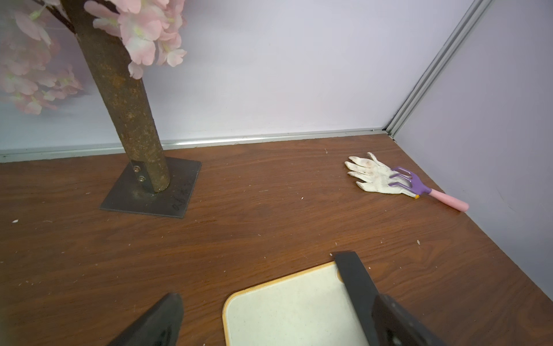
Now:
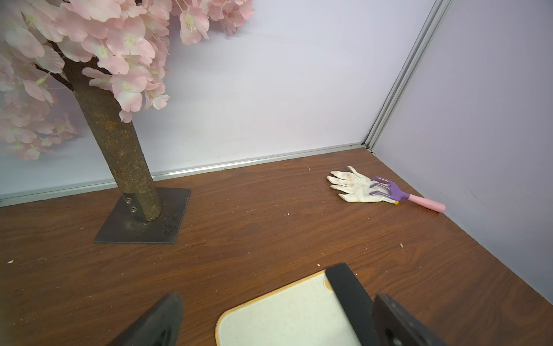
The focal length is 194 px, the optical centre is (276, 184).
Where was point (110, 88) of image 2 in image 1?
[118, 33]
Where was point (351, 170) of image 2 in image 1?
[371, 157]
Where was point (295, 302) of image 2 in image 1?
[305, 290]
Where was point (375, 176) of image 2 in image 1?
[396, 166]
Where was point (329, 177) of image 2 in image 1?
[347, 163]
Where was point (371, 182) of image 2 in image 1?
[392, 172]
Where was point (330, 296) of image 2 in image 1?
[341, 288]
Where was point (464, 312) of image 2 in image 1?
[478, 318]
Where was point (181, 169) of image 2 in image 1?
[191, 140]
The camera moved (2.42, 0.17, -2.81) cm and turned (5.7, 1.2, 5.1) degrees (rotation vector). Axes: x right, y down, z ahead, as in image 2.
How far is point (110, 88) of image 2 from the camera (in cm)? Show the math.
Match in image 1: (118, 33)
Lens distortion: small, but non-square pixels can throw off triangulation
Depth ≈ 22.0 cm
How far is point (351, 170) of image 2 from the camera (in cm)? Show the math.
Match in image 1: (371, 157)
Lens distortion: small
With the camera's turn undone = (371, 157) rotated by (-5.7, -1.2, -5.1) degrees = (363, 169)
Disparity in x = 363 - 351 = 12 px
Pixels from centre = 363 - 276 = 87 px
Depth = (focal length * move right - pixels from centre * move ahead) / disparity = (194 * 2.42 - 87 * (-2.81)) / 12 = (469.48 - (-244.47)) / 12 = 713.95 / 12 = 59.5 cm
